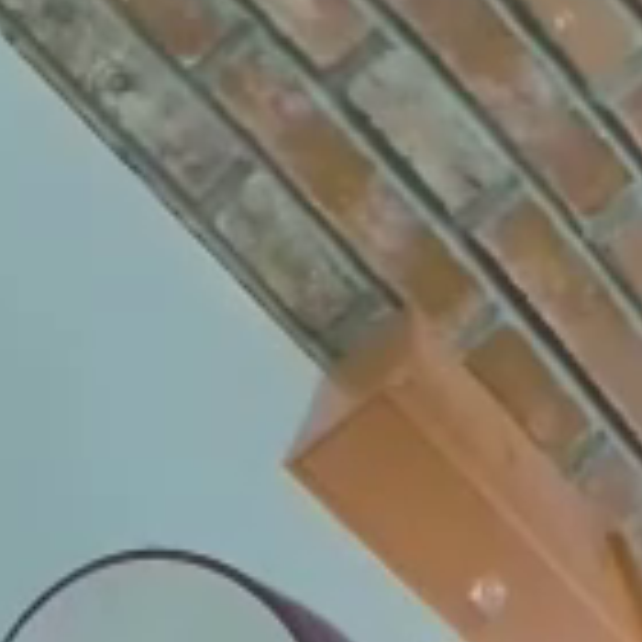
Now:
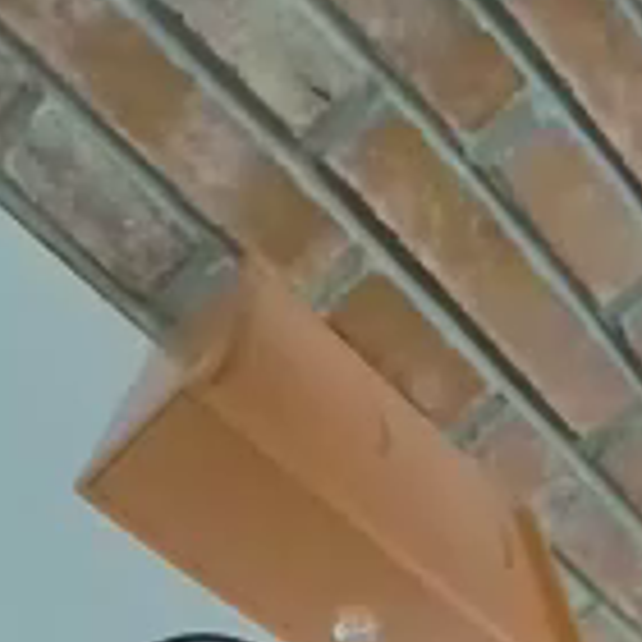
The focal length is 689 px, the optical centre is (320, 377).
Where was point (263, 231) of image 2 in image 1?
[420, 287]
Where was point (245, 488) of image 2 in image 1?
[417, 473]
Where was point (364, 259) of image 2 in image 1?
[498, 314]
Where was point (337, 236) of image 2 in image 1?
[477, 294]
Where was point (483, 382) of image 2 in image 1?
[588, 422]
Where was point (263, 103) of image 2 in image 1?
[428, 187]
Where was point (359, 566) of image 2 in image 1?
[500, 545]
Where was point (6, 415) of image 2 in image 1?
[236, 407]
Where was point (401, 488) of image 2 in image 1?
[525, 493]
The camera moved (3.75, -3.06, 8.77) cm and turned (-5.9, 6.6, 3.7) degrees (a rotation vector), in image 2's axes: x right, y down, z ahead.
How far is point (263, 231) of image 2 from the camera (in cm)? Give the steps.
In image 1: (420, 287)
Lens distortion: small
Corrected for the turn = (420, 287) rotated by (5.9, -6.6, -3.7) degrees = (333, 211)
Shift in x = 333 − 263 = 70 px
Pixels from centre = 333 − 320 = 13 px
Depth = (focal length × move right − pixels from centre × move ahead) ÷ shift = (689 × 3.75 − 13 × 8.77) ÷ 70 = (2583.75 − 114.01) ÷ 70 = 2469.74 ÷ 70 = 35.3 cm
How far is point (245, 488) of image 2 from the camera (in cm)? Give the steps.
In image 1: (417, 473)
Lens distortion: small
Corrected for the turn = (417, 473) rotated by (5.9, -6.6, -3.7) degrees = (340, 397)
Shift in x = 340 − 245 = 95 px
Pixels from centre = 340 − 320 = 20 px
Depth = (focal length × move right − pixels from centre × move ahead) ÷ shift = (689 × 3.75 − 20 × 8.77) ÷ 95 = (2583.75 − 175.4) ÷ 95 = 2408.35 ÷ 95 = 25.4 cm
